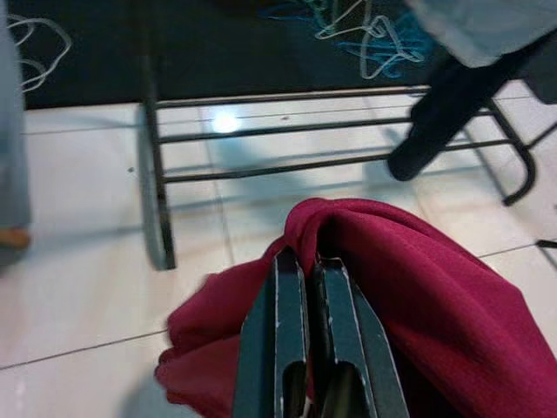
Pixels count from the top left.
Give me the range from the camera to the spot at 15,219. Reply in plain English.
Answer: Along the camera's viewing axis, the spot at 15,219 is 0.599 m out.
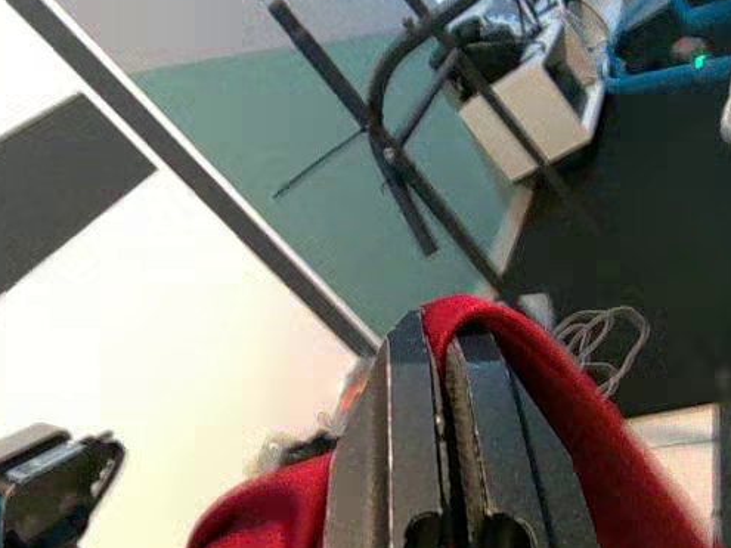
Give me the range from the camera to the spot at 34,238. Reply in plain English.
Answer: Along the camera's viewing axis, the spot at 34,238 is 1.050 m out.
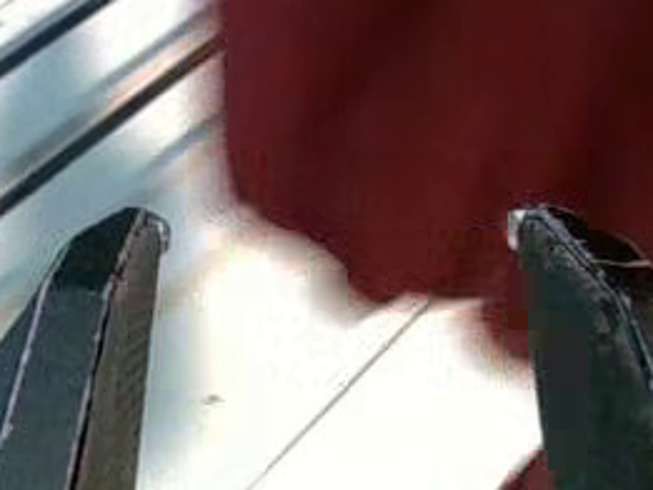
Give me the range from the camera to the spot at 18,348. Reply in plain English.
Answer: Along the camera's viewing axis, the spot at 18,348 is 0.082 m out.
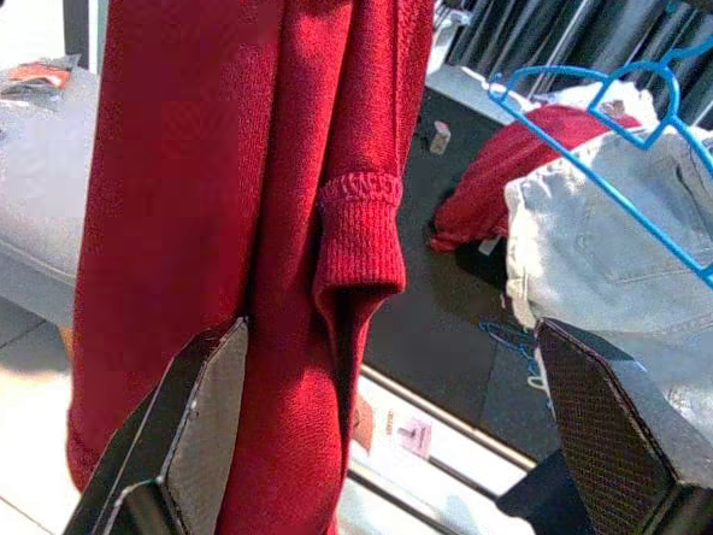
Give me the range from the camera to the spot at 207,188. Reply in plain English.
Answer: Along the camera's viewing axis, the spot at 207,188 is 0.101 m out.
